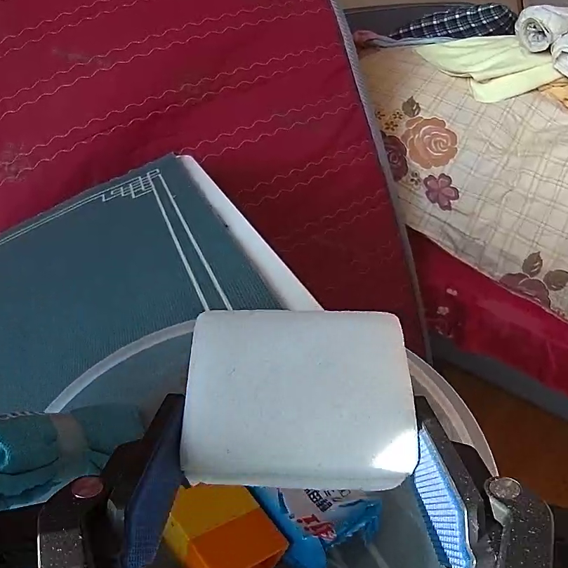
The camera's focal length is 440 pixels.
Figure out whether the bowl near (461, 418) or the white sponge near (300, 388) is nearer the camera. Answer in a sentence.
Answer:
When the white sponge near (300, 388) and the bowl near (461, 418) are compared by distance to the camera, the closer is the white sponge.
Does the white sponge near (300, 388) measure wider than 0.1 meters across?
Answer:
No
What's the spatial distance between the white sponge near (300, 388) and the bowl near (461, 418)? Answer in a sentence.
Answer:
The white sponge near (300, 388) and the bowl near (461, 418) are 8.9 centimeters apart.
